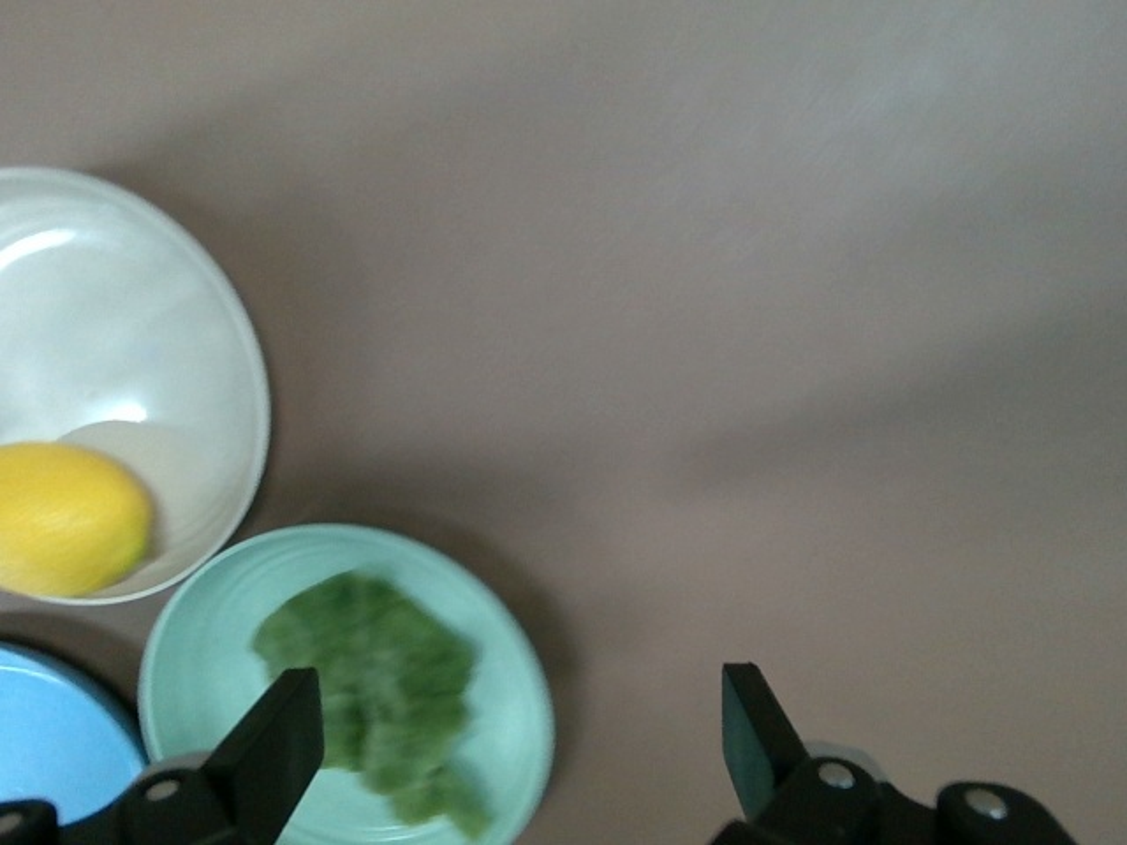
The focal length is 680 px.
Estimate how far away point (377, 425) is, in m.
0.31
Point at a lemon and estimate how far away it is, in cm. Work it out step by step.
Position in the image: (76, 511)
Endpoints: (76, 446), (76, 594)
Span in the image = 594 - 446 = 148 px
True span ≈ 6.6 cm
Distance from the camera = focal length · true span / span in the image = 680 · 6.6 / 148 = 30.3 cm
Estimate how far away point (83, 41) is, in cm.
29.0
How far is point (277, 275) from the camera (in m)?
0.30
